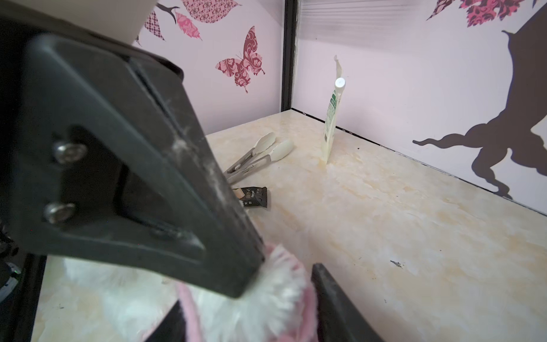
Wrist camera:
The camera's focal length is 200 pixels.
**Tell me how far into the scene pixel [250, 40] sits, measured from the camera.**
Approx. 62.8 centimeters.

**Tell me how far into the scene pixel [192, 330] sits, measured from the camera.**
Approx. 6.6 centimeters.

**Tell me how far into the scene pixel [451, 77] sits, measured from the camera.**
Approx. 44.7 centimeters.

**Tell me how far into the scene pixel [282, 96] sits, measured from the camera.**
Approx. 79.7 centimeters.

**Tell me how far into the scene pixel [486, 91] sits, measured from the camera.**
Approx. 41.8 centimeters.

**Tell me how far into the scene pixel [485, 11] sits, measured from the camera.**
Approx. 38.1 centimeters.

